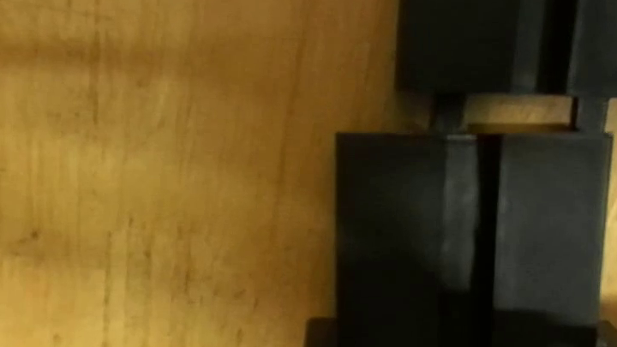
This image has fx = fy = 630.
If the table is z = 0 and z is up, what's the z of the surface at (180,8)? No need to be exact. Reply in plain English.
It's 0 centimeters up.
